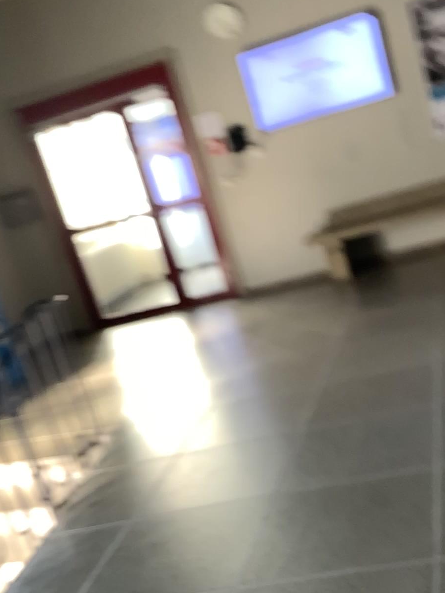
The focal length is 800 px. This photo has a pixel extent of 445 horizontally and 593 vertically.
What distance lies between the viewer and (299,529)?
2.96 meters

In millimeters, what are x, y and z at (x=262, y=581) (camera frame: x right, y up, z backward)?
(136, -978, -2682)

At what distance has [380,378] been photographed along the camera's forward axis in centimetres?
430

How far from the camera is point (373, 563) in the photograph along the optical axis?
2574 mm

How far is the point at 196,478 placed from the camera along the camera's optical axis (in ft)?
12.4

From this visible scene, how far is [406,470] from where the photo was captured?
316 cm

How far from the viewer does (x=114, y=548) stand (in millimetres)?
3336

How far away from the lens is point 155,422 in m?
4.77

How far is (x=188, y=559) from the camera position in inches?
119

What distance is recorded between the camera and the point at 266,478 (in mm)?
3532
